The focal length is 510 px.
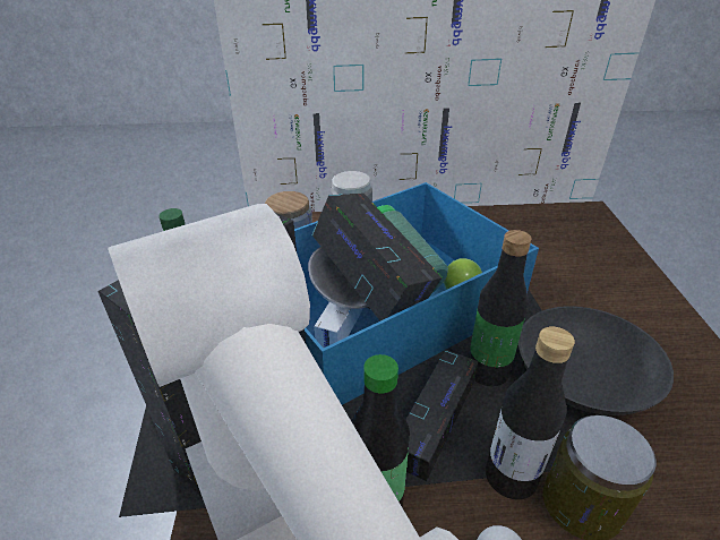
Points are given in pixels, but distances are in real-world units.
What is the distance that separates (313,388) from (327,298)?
447 mm

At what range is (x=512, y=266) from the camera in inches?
24.08

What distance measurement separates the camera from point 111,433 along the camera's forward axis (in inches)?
54.84

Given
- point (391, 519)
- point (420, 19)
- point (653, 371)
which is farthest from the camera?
point (420, 19)

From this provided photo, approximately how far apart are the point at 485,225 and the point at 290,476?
2.146 feet

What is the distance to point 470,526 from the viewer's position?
0.562 metres

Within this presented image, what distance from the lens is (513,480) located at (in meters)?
0.567

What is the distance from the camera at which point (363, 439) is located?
475 millimetres

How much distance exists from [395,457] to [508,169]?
0.821m

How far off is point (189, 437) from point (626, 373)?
591 mm

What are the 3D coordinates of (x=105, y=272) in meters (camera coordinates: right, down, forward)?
(-1.024, 0.009, 1.991)

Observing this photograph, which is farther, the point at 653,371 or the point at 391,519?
the point at 653,371

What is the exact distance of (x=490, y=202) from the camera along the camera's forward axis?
1.185m

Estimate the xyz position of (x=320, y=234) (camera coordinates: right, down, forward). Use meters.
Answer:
(-0.061, -0.054, 0.779)

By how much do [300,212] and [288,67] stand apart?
0.294 m

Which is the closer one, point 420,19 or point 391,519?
point 391,519

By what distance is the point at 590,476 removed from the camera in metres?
0.497

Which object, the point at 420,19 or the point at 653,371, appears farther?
the point at 420,19

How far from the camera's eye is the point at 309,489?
0.903ft

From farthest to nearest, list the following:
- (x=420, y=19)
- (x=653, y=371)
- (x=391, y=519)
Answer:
(x=420, y=19) → (x=653, y=371) → (x=391, y=519)

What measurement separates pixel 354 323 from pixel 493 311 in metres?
0.243

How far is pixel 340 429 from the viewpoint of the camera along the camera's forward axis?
0.291 meters

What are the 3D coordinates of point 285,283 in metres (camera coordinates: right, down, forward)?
(-0.041, 0.008, 0.276)
